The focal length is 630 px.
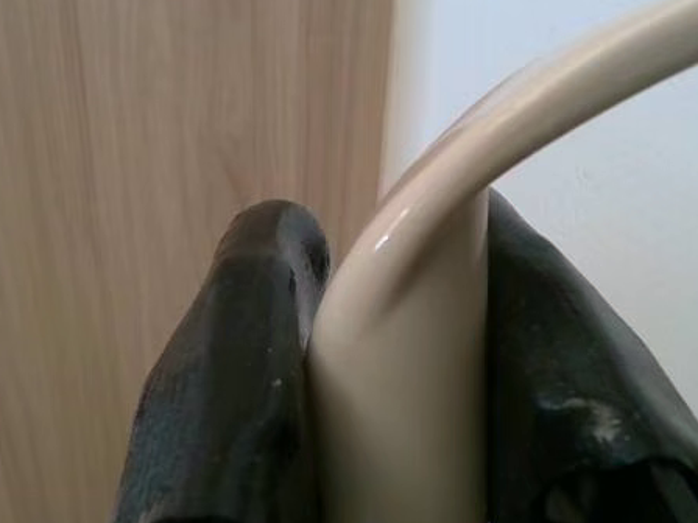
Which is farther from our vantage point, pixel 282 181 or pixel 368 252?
pixel 282 181

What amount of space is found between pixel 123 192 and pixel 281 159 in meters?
0.137

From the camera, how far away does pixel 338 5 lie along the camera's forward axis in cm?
48.7

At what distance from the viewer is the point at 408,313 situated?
0.061m

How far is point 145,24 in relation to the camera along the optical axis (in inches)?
18.13

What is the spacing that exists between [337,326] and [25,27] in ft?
1.593

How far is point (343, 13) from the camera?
0.491 metres

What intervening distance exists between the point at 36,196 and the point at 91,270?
81 mm

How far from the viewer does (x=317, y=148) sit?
21.22 inches

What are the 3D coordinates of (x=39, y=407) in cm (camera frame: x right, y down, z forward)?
(-30.8, 14.5, 61.1)

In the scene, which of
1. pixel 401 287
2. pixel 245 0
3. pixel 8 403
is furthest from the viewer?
pixel 8 403

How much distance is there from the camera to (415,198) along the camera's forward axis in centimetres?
5.8

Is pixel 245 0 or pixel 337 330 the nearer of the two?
pixel 337 330

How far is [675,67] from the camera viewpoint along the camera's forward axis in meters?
0.069

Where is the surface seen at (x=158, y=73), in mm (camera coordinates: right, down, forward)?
(-150, -148, 481)

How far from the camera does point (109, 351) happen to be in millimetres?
594

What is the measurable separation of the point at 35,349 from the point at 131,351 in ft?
0.293

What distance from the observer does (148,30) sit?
1.520ft

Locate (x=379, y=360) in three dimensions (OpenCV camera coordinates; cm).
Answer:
(0.3, 1.0, 6.3)

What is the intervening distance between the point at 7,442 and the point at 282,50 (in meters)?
0.479

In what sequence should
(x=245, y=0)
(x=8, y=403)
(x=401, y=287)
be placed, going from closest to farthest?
(x=401, y=287)
(x=245, y=0)
(x=8, y=403)

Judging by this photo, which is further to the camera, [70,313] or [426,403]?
[70,313]
